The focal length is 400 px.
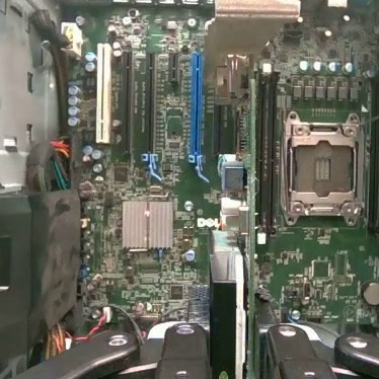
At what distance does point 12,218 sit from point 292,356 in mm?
195

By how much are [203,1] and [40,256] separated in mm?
245

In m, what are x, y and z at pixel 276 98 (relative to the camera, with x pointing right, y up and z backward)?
(0.078, 0.081, -0.352)

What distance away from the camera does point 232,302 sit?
0.407ft

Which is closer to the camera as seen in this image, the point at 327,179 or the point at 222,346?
the point at 222,346

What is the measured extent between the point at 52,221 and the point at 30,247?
0.034 metres

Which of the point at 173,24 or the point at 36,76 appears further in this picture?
the point at 173,24

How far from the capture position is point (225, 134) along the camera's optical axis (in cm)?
35.6

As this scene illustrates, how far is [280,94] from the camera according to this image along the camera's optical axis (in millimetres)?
355

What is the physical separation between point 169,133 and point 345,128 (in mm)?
159

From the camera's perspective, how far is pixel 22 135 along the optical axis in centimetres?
29.2

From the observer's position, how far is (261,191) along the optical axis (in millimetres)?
358

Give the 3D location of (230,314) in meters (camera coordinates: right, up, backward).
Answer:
(0.013, -0.038, -0.124)

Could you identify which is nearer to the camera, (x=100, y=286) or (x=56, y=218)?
(x=56, y=218)

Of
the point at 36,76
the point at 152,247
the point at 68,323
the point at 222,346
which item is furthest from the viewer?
the point at 152,247

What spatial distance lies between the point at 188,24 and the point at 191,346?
315 mm

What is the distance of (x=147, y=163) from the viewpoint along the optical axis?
0.361m

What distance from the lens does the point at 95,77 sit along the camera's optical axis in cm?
35.7

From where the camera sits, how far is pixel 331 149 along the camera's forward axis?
0.355 metres

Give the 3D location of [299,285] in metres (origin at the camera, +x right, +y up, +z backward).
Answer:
(0.101, -0.088, -0.364)

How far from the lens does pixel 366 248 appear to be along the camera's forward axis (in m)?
0.362

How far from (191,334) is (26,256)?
6.80 inches

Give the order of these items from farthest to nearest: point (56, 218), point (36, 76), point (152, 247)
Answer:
point (152, 247) > point (36, 76) > point (56, 218)
